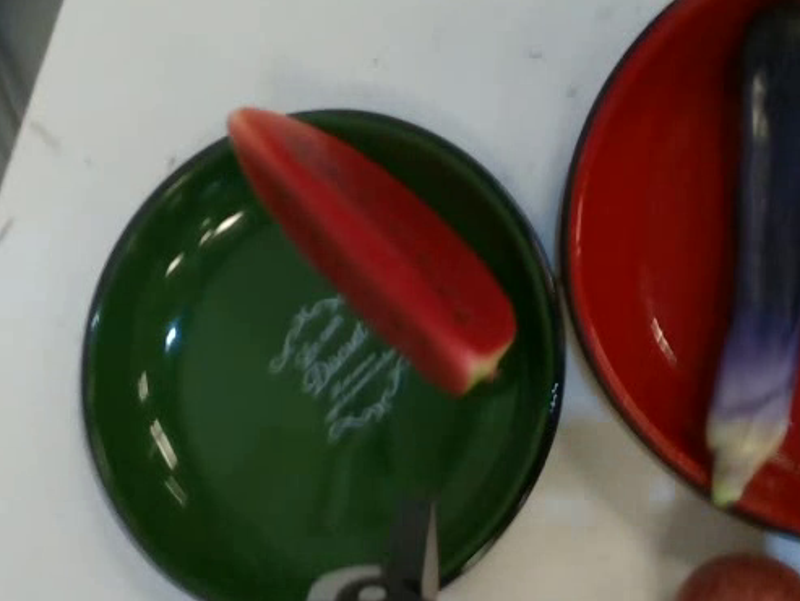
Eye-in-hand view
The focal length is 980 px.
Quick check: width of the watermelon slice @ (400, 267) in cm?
5.2 cm.
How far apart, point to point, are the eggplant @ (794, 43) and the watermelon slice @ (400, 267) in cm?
17.7 cm.
